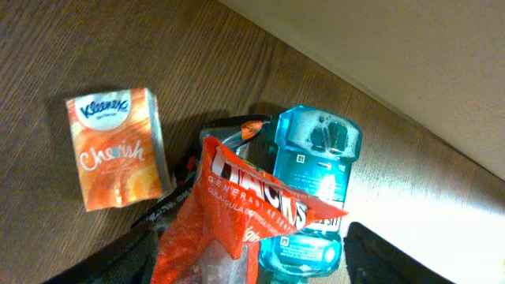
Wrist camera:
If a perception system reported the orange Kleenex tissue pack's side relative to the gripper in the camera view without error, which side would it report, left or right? Left
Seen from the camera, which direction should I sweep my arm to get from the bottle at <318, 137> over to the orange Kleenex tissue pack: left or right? Left
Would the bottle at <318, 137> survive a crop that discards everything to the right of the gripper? No
